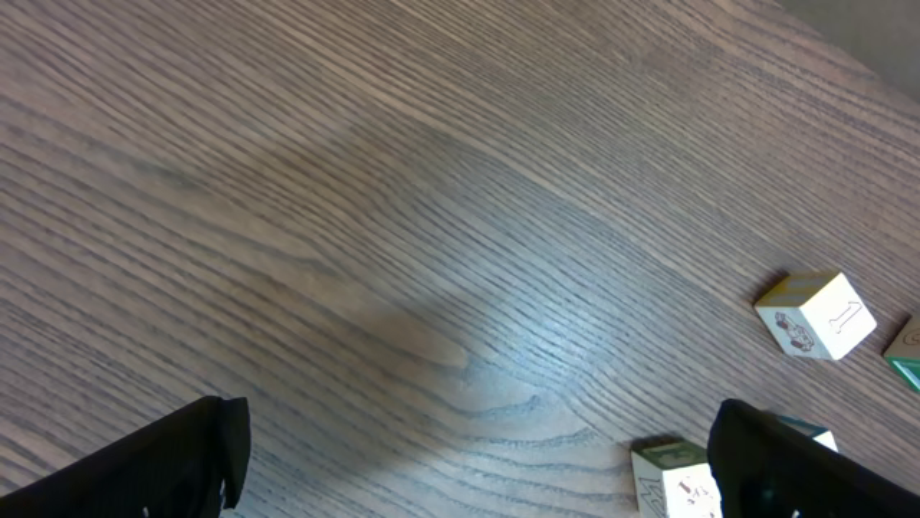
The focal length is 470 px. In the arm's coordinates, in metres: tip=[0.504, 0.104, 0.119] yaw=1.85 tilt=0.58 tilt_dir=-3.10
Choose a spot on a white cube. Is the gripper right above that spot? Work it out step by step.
White cube: pixel (812, 310)
Spot straight below the gripper: (420, 361)
Gap right in the image ≈ 0.177 m
Gap up in the image ≈ 0.024 m
Image right, in the arm's axes = (cos(yaw), sin(yaw)) = (cos(1.85), sin(1.85)) = (-0.276, 0.961)
Image up, in the arm's axes = (-sin(yaw), cos(yaw)) = (-0.961, -0.276)
Move = gap right × image right + gap up × image up = 0.177 × (-0.276, 0.961) + 0.024 × (-0.961, -0.276) = (-0.072, 0.163) m
New position = tip + move = (0.504, 0.104) + (-0.072, 0.163) = (0.432, 0.267) m
Distance to move = √((-0.072)² + 0.163²) = 0.178 m
Lined up (within 0.02 m)? 0.178 ≥ 0.02, so no
